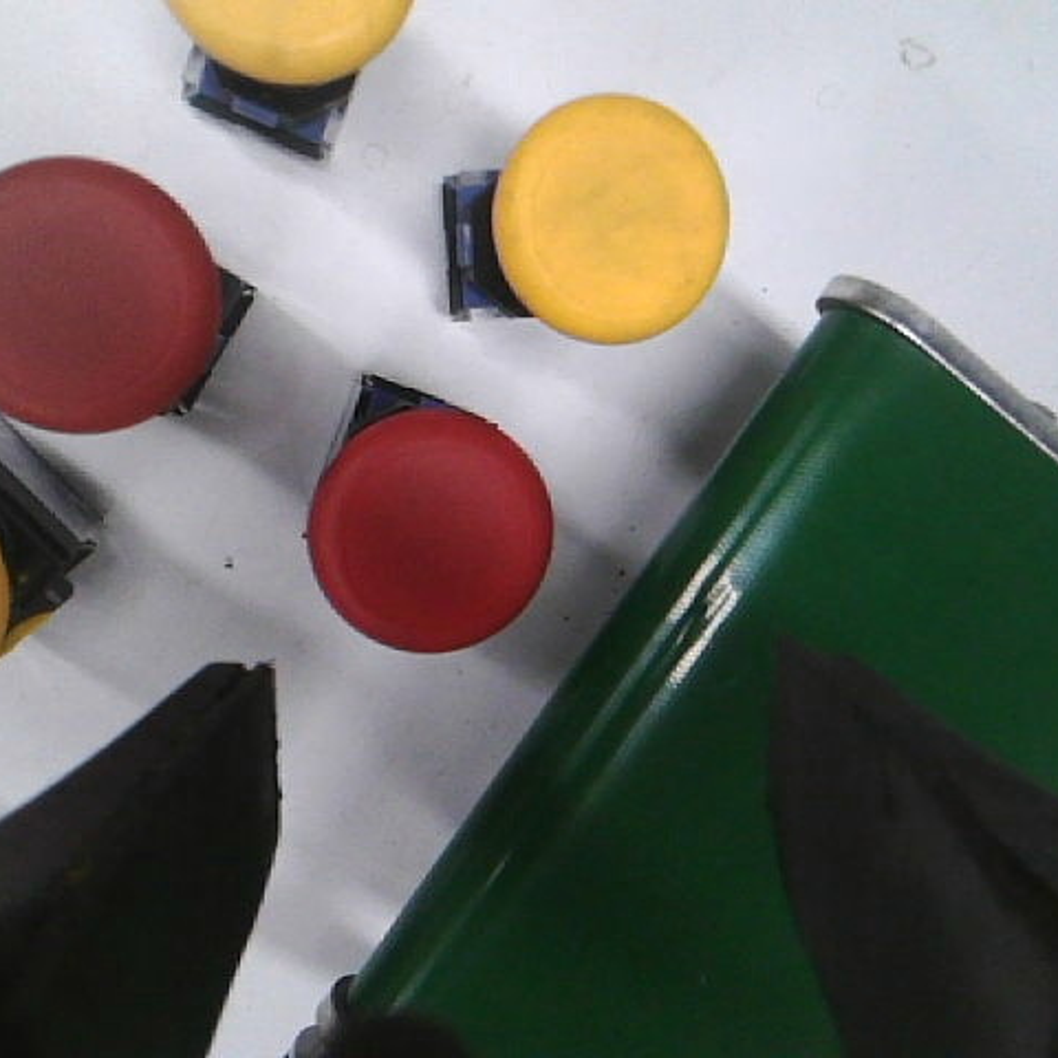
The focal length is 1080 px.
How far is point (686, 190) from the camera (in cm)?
17.0
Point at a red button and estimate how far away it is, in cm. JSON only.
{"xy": [73, 276], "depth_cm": 15.2}
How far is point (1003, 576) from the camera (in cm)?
19.4
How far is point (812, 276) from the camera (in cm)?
25.3
